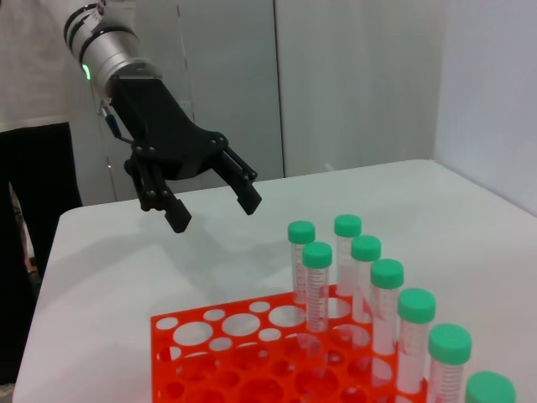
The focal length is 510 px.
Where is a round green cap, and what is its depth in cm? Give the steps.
Pixel: (450, 340)
Edges: (450, 324), (450, 364)
Apparent span = 364 − 324 = 40 px
Physical span ≈ 2.1 cm
Depth = focal length × physical span ÷ apparent span = 510 × 2.1 ÷ 40 = 26.8 cm
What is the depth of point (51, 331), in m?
0.488
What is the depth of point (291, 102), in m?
1.830
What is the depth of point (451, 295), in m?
0.529
